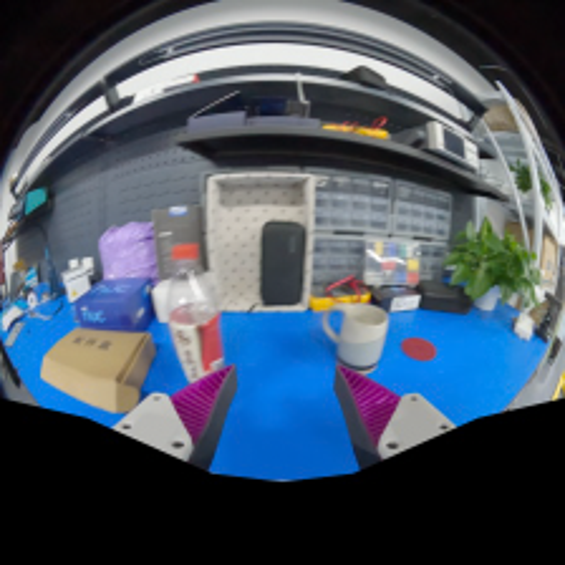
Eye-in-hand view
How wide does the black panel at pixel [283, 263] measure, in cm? 10.5 centimetres
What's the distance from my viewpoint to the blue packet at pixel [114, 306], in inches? 14.4 inches
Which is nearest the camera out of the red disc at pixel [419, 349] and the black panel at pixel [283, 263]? the red disc
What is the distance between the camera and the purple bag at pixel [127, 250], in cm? 50.8 centimetres
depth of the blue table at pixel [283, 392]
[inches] 12.4 inches
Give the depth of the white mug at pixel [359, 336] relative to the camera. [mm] 325 millimetres
